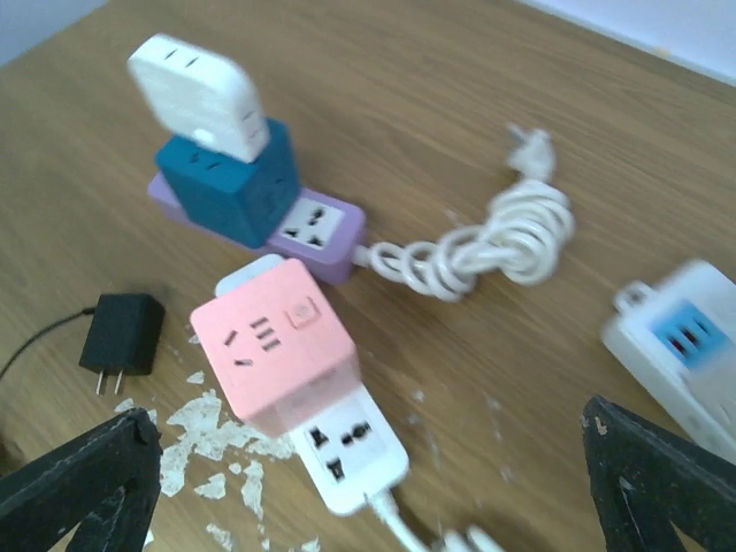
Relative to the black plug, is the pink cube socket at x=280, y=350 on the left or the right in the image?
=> right
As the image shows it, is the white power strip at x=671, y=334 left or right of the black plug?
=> right
